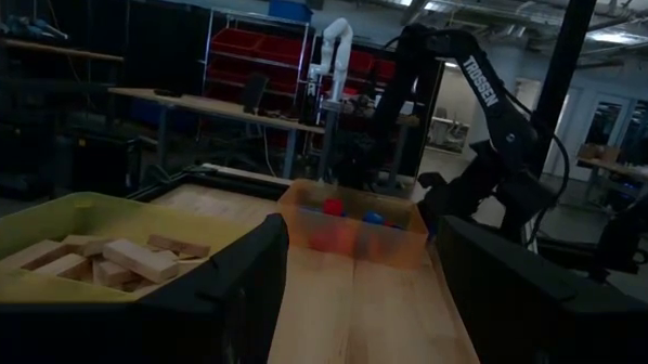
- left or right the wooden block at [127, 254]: left
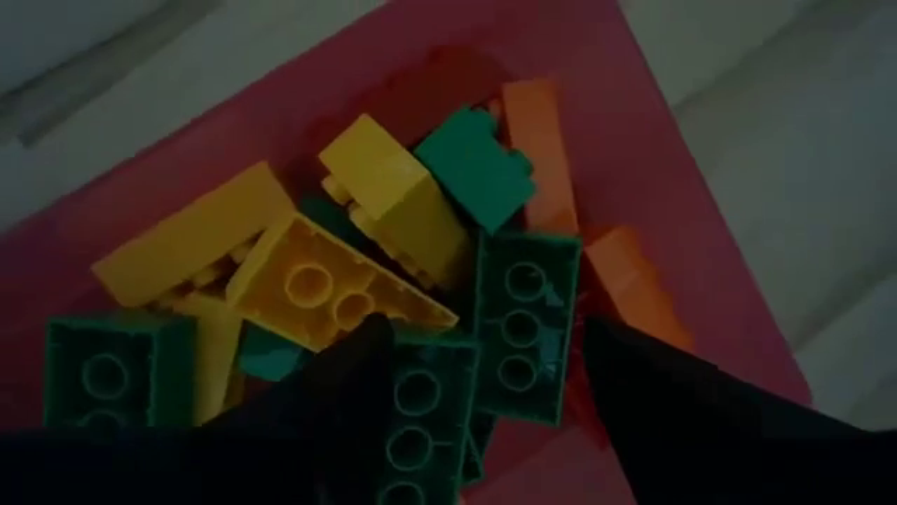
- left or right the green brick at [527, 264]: right
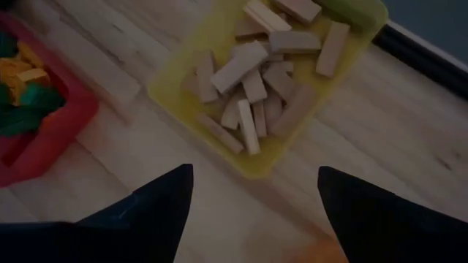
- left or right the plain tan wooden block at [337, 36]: right
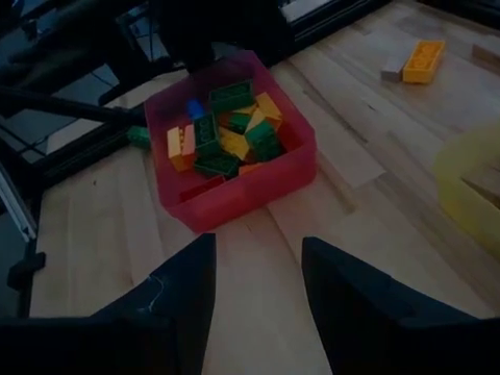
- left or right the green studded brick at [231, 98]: left
